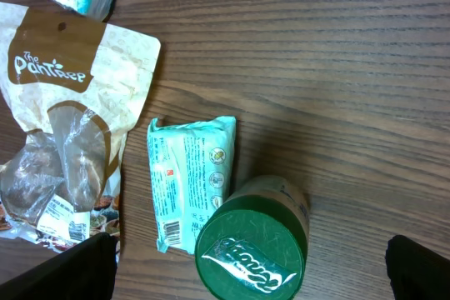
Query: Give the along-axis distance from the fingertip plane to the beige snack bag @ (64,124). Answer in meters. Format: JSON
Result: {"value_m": 0.141}
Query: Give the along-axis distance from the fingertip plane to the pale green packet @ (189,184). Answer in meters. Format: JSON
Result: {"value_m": 0.117}
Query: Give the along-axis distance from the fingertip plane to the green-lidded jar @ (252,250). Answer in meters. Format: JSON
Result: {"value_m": 0.041}
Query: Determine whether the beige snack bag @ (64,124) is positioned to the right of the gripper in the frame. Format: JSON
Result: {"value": false}
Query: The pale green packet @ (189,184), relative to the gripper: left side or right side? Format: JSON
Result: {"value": "left"}
